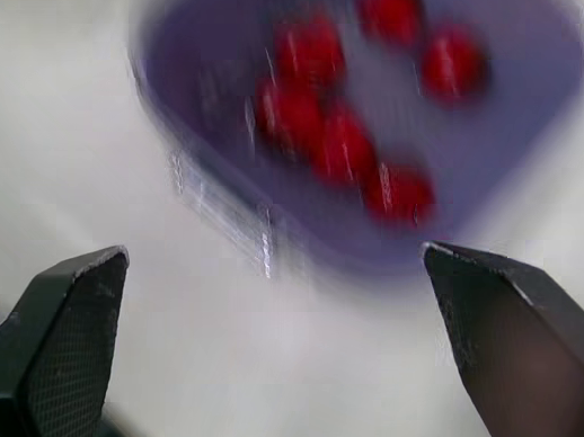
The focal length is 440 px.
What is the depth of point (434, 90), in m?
0.21
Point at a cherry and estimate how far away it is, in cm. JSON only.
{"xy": [390, 10], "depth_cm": 20.5}
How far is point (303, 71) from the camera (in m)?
0.21
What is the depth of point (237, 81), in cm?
20.9
